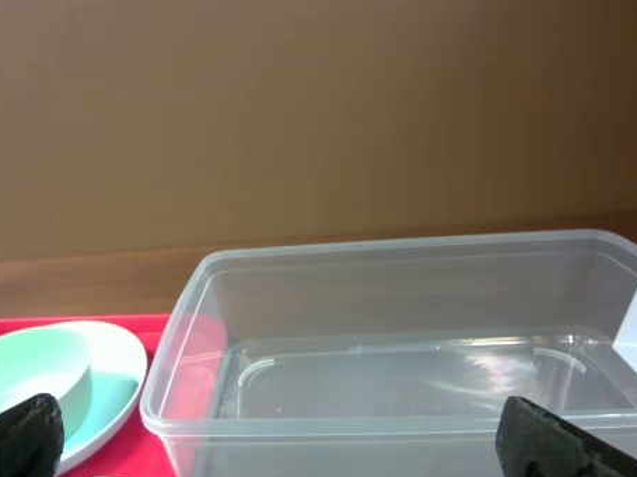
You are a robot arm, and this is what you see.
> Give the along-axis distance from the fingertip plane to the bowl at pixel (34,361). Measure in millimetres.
About 231 mm along the axis.
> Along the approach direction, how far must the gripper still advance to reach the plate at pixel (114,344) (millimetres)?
Close to 257 mm.
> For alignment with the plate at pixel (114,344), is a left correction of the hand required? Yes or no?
Yes
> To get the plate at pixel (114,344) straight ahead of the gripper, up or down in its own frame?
Move the gripper down.
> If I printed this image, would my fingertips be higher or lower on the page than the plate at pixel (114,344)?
In the image, the fingertips appear lower than the plate at pixel (114,344).
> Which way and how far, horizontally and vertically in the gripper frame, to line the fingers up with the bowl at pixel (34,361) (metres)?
You'd move 0.207 m to the left and 0.170 m down.
